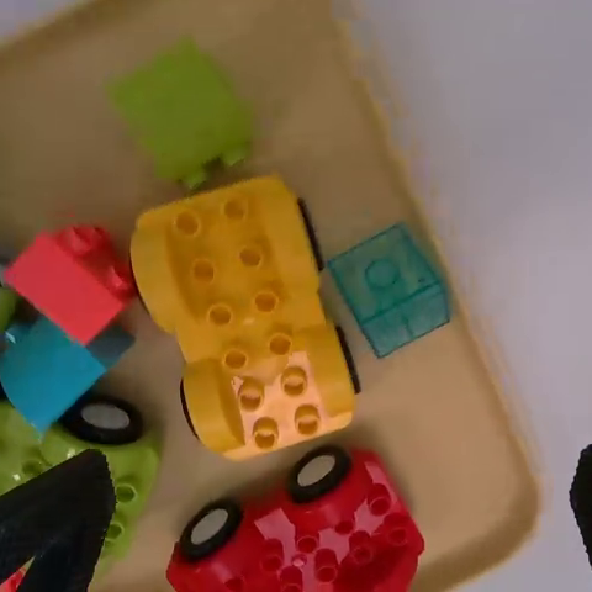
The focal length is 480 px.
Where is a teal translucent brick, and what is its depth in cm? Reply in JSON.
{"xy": [392, 287], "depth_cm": 18.3}
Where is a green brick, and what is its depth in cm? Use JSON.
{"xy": [185, 109], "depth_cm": 15.4}
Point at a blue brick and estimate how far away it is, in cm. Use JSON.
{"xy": [54, 371], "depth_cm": 15.2}
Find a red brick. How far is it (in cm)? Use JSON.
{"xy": [67, 280], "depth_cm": 14.7}
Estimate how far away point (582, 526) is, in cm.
9.2
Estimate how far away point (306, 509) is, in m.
0.183
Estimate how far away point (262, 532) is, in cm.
19.0
